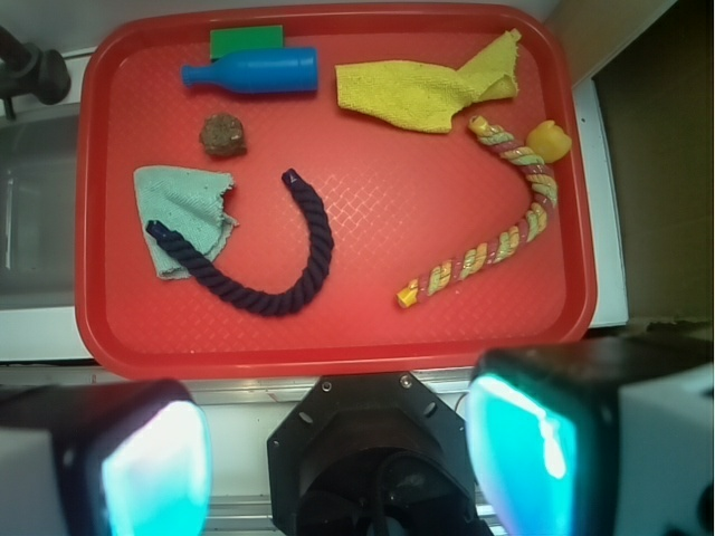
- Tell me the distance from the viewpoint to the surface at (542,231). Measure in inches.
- 11.8 in
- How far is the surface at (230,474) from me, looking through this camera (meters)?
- 0.287 m
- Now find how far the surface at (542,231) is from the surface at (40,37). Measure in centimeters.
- 47.9 cm
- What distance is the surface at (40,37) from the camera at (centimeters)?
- 29.9 cm
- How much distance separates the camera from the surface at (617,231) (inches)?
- 12.1 in
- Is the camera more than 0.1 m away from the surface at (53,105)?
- yes
